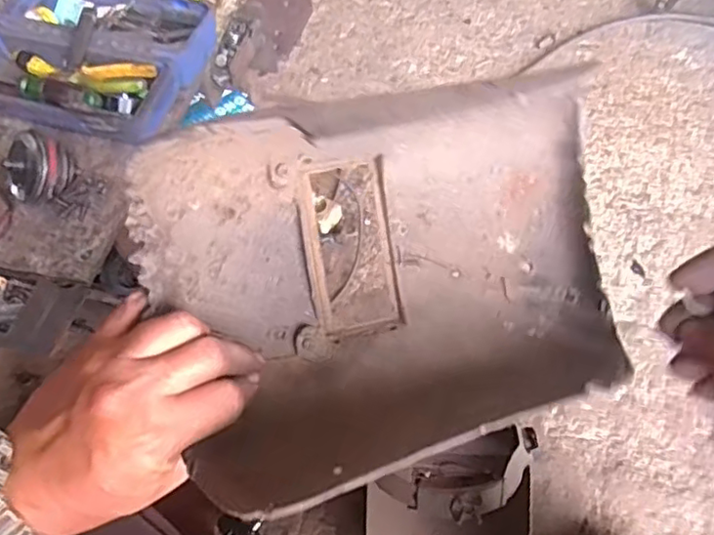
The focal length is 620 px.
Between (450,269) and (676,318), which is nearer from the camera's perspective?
(676,318)

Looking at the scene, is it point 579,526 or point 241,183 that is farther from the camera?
point 579,526

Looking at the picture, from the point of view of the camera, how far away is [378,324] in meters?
0.398

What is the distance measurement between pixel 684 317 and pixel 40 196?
0.696 meters

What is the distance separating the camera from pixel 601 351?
376mm

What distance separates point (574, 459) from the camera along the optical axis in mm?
844

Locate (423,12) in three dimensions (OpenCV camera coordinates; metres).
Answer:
(0.155, -0.590, 1.437)

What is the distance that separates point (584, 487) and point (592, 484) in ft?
0.038

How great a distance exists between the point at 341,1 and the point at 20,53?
2.740ft

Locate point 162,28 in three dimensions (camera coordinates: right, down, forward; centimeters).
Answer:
(-27.3, -33.7, 88.9)

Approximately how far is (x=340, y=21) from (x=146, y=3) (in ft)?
2.064

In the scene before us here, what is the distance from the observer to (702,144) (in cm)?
114.5

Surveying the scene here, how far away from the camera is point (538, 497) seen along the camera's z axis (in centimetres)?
82.5

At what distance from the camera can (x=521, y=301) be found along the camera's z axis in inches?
15.78

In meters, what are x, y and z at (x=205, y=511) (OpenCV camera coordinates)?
(-0.191, 0.308, 0.782)

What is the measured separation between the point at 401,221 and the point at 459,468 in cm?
51.0

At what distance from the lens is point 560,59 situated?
1292 millimetres

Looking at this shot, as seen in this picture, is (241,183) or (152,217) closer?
(152,217)

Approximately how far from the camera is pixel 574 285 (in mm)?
401

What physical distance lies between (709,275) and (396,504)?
60.4cm

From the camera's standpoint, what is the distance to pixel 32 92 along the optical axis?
752mm

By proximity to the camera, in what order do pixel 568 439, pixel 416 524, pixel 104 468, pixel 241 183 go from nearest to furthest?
pixel 104 468, pixel 241 183, pixel 416 524, pixel 568 439

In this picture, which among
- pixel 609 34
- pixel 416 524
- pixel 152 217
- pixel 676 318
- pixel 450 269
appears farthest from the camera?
pixel 609 34
